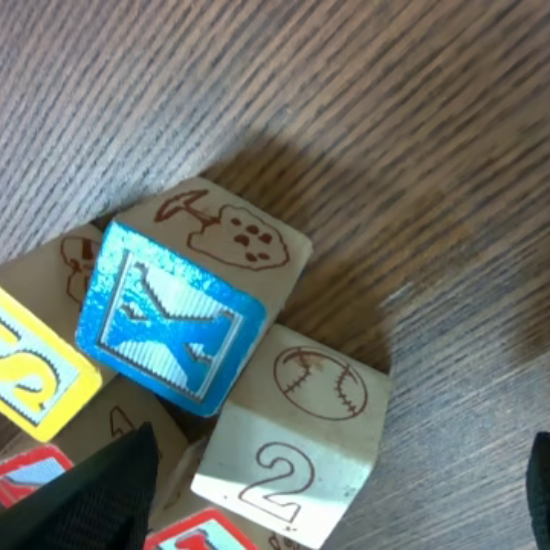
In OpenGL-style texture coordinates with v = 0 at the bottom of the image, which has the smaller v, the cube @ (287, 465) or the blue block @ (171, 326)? the cube
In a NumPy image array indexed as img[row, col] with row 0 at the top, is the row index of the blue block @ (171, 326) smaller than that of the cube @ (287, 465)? yes
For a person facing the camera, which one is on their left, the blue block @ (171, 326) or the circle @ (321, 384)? the circle
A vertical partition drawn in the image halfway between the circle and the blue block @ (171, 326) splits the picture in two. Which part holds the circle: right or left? right
